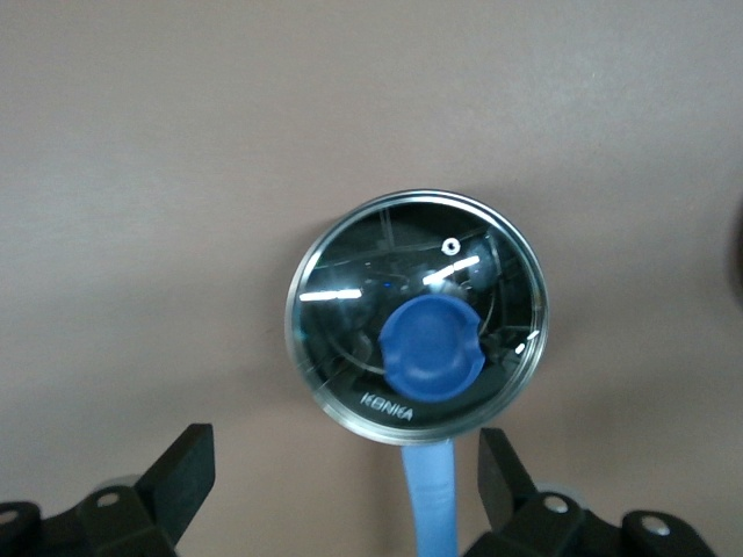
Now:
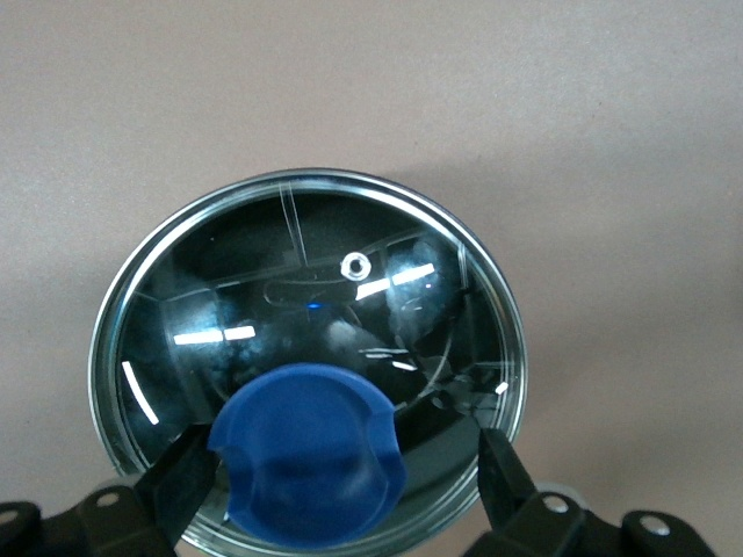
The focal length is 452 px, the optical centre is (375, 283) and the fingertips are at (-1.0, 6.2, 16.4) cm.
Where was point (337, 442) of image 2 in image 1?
[445, 338]
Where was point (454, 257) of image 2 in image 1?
[506, 243]
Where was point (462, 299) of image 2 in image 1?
[498, 282]
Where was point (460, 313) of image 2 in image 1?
[497, 291]
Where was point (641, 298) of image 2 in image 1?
[629, 282]
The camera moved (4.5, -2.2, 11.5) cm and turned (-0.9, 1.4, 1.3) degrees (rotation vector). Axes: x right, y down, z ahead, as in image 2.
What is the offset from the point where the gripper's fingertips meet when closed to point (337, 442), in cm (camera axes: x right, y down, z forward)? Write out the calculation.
In image 1: (445, 338)
Lens distortion: small
Without the rotation = (445, 338) rotated by (0.9, -1.4, -1.3) degrees = (435, 329)
Parallax in y = 329 - 442 = -113 px
Pixels from centre = 329 - 283 = 46 px
Depth = (focal length × move down - pixels from centre × move ahead) / parallax = (452 × (-2.2) - 46 × 11.5) / (-113) = (-994.4 - 529) / (-113) = -1523.4 / (-113) = 13.5 cm
Right of the camera = (x - centre x) × depth / focal length = (337 - 375) × 13.5 / 452 = -1.1 cm
Down from the camera = (y - centre y) × depth / focal length = (442 - 283) × 13.5 / 452 = 4.7 cm
Offset = (right, down, depth) - fingertips = (-1.1, 4.7, 13.5) - (-1.0, 6.2, 16.4) = (-0.1, -1.5, -2.9) cm
Would the fingertips close on that exact spot? maybe
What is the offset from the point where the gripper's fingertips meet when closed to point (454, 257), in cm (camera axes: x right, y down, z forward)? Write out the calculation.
In image 1: (506, 243)
Lens distortion: small
Without the rotation = (506, 243) rotated by (0.9, -1.4, -1.3) degrees = (493, 233)
Parallax in x = 493 - 454 = 39 px
Pixels from centre = 493 - 375 = 118 px
Depth = (focal length × move right - pixels from centre × move ahead) / parallax = (452 × 4.5 - 118 × 11.5) / 39 = (2034 - 1357) / 39 = 677 / 39 = 17.4 cm
Right of the camera = (x - centre x) × depth / focal length = (454 - 375) × 17.4 / 452 = 3.0 cm
Down from the camera = (y - centre y) × depth / focal length = (257 - 283) × 17.4 / 452 = -1.0 cm
Offset = (right, down, depth) - fingertips = (3.0, -1.0, 17.4) - (-1.0, 6.2, 16.4) = (4.0, -7.2, 1.0) cm
Would the fingertips close on that exact spot? no
